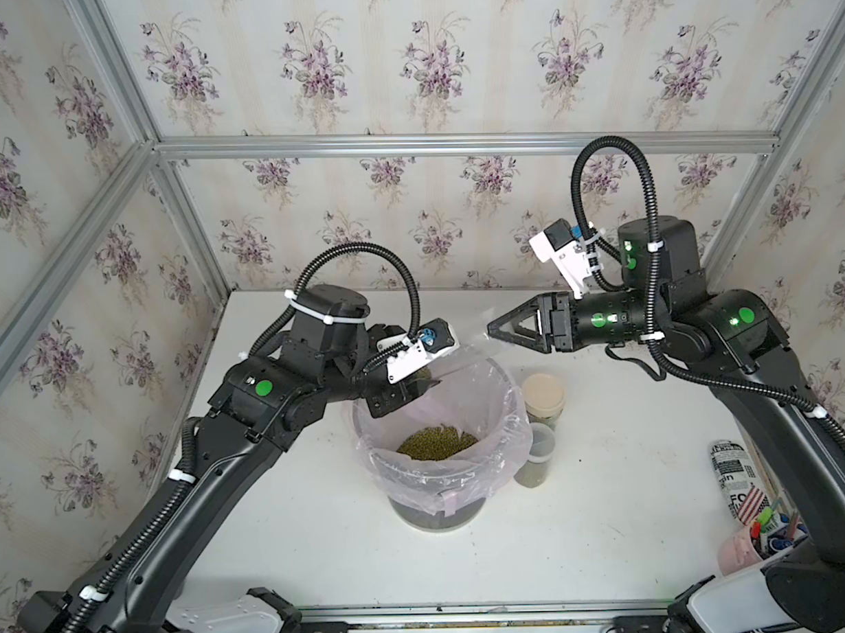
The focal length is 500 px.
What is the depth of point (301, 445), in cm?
48.3
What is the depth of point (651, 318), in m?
0.478
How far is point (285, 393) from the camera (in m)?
0.448
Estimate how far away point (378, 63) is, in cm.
88.6
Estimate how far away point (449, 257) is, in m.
1.207
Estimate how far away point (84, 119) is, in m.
0.800
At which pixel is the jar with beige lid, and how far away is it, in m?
(545, 401), 0.856 m
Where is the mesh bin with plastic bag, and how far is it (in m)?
(438, 459), 0.661 m
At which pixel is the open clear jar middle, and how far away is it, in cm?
(534, 474), 92.1 cm
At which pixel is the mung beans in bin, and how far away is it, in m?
(433, 443), 0.933 m
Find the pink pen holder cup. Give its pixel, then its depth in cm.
(739, 547), 76.2 cm
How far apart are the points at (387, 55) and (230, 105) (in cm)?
30.5
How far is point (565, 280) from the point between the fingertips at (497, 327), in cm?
10.6
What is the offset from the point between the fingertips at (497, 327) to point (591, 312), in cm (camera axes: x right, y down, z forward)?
9.5, -1.5, -7.6
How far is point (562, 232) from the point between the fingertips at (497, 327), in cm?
13.7
